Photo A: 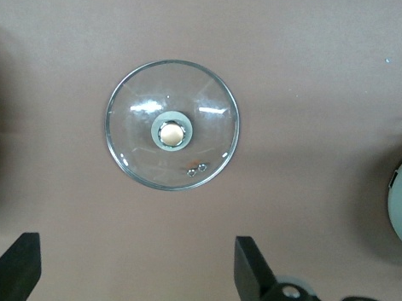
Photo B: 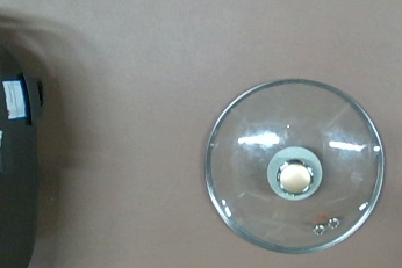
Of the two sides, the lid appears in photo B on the right.
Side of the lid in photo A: left.
